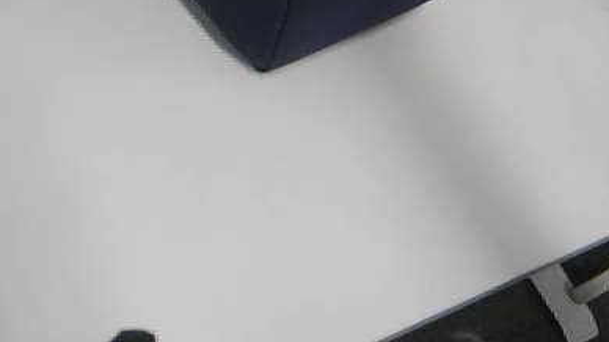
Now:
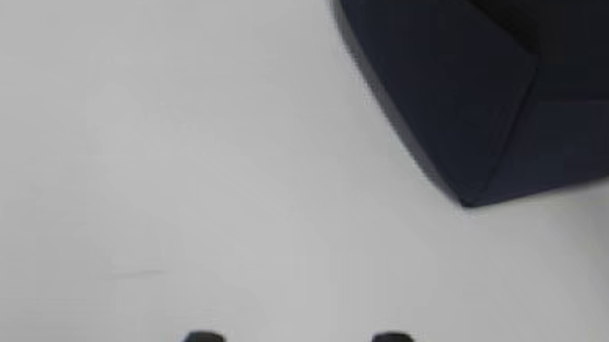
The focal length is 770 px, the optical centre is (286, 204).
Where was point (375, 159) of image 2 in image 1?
[162, 34]
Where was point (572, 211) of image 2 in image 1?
[360, 60]
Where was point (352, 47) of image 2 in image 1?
out of view
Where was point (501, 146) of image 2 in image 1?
[283, 10]
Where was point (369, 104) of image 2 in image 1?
out of view
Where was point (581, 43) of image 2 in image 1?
out of view
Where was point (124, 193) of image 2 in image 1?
out of view
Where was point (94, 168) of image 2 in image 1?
out of view
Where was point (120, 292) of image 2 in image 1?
out of view
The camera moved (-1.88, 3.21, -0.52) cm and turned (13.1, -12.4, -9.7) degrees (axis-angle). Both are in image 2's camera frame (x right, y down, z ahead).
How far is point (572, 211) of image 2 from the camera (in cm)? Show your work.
Same point in image 1: (360, 60)
Lens distortion: small
With the camera's turn undone = (360, 60) rotated by (-13.1, 12.4, 9.7) degrees = (541, 264)
Disparity in y = 264 - 211 = 53 px
Pixels from centre = 264 - 204 = 60 px
Depth = (focal length × move down - pixels from centre × move ahead) / disparity = (770 × 3.21 - 60 × (-0.52)) / 53 = (2471.7 - (-31.2)) / 53 = 2502.9 / 53 = 47.2 cm
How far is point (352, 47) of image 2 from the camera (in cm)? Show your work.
Same point in image 1: out of view, so can't triangulate
Depth by eye ≈ 55.0 cm
